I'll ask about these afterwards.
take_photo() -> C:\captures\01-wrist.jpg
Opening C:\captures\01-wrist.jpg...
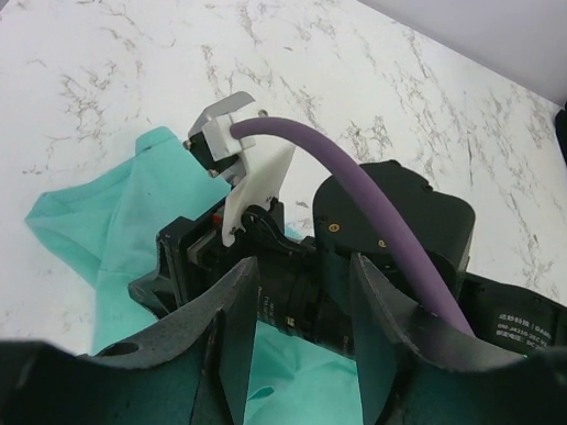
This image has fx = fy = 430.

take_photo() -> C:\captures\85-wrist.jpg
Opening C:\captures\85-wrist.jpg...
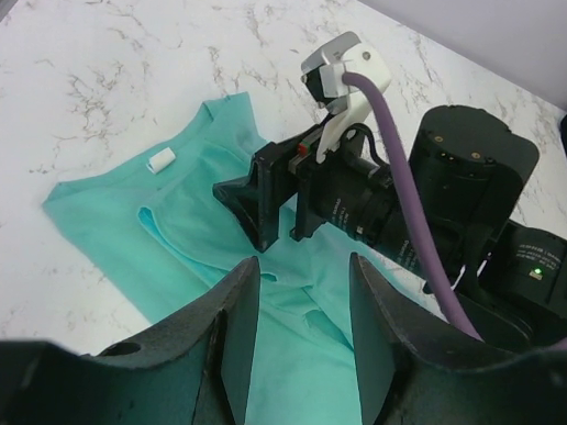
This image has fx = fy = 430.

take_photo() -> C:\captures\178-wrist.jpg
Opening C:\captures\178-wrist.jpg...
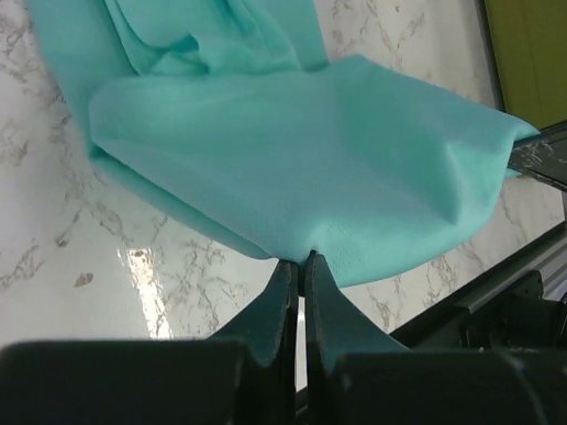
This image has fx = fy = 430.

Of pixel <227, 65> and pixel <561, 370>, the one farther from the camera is pixel <227, 65>.
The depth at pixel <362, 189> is 8 in.
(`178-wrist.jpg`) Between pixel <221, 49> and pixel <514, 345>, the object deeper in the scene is pixel <514, 345>.
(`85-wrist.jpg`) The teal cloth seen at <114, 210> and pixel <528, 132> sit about 26 in from each other.
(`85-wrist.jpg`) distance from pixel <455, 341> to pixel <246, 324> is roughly 2 in
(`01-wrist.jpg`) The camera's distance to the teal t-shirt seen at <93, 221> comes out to 15 in.
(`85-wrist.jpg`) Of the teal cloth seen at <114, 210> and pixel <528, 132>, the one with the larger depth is pixel <528, 132>.
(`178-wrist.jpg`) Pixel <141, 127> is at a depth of 9 in.
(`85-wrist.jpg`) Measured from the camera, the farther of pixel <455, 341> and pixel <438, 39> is pixel <438, 39>.
